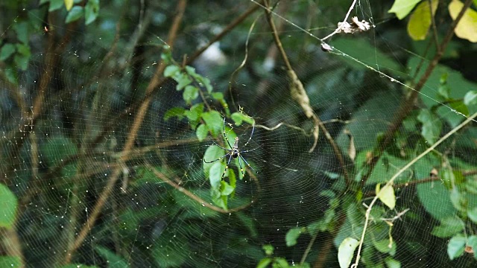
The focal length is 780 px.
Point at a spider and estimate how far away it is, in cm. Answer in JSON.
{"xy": [234, 152], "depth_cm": 140.8}
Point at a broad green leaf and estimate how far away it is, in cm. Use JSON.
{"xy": [434, 202], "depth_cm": 138.0}
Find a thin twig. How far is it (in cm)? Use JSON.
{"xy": [194, 196], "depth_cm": 145.6}
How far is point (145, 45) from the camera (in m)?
1.604
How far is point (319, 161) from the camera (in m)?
1.450
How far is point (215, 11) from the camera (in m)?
1.704
